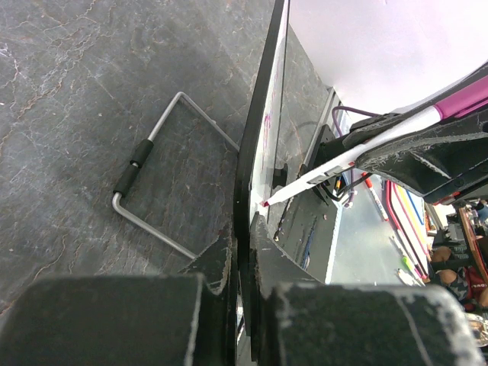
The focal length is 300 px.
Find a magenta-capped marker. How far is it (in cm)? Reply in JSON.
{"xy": [471, 97], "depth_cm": 17.6}
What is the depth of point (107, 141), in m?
0.23
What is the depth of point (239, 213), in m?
0.11
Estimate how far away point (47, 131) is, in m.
0.20
